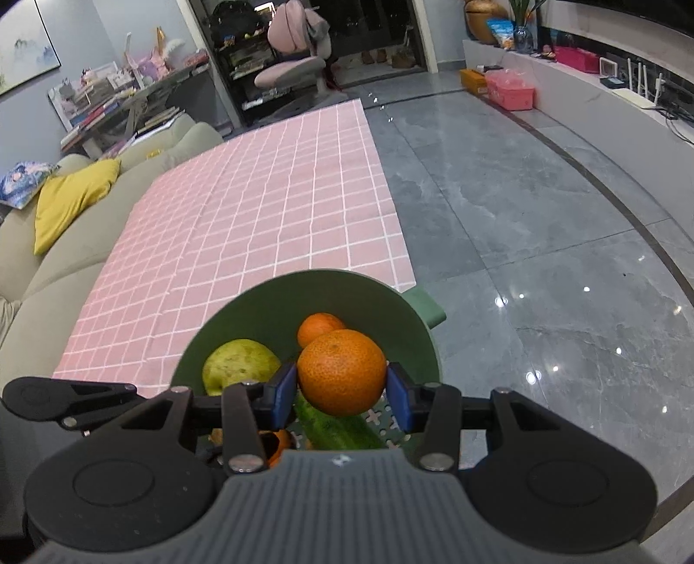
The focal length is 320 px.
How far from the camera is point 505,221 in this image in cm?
91.2

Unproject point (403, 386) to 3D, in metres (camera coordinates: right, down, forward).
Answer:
(0.021, 0.032, 0.107)

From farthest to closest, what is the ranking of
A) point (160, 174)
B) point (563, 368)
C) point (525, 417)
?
point (160, 174) > point (563, 368) > point (525, 417)

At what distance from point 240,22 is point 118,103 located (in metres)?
1.280

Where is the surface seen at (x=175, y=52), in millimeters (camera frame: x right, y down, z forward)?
(-1352, -1937, 1819)

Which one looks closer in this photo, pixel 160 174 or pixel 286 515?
pixel 286 515

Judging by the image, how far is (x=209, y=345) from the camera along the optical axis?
0.247m

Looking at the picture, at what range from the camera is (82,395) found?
132 mm

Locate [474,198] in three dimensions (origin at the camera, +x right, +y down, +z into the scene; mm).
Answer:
(452, -324, 1026)

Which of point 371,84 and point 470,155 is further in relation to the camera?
point 371,84

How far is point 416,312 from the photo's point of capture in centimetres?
20.1

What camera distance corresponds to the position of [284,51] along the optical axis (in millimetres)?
1765

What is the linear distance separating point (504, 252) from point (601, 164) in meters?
0.776

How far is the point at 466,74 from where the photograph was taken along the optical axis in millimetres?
1711

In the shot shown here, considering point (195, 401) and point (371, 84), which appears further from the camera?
point (371, 84)

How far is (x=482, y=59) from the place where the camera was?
5.693 ft

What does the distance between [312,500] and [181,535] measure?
2.3cm

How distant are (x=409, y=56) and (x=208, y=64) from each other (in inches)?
75.63

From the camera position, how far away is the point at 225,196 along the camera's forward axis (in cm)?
58.6

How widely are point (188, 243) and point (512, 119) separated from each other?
5.405 ft

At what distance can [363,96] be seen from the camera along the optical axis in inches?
83.87

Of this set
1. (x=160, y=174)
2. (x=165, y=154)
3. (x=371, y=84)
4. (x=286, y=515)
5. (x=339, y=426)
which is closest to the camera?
(x=286, y=515)

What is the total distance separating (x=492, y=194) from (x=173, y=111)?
59.22 inches
